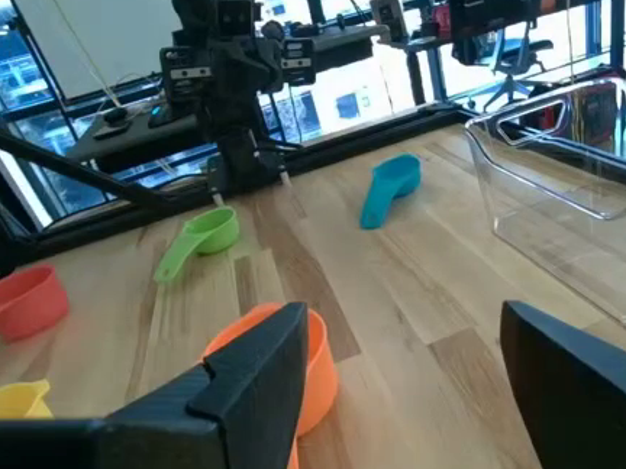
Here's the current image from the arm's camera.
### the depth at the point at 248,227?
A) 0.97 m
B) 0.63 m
B

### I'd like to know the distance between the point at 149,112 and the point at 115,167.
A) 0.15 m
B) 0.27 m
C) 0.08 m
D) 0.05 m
B

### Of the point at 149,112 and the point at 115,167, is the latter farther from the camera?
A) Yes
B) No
B

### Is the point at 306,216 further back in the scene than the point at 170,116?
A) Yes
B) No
B

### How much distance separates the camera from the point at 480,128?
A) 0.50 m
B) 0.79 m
A

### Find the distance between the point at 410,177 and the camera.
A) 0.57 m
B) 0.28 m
A

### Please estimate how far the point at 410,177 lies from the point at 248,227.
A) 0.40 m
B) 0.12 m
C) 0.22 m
C

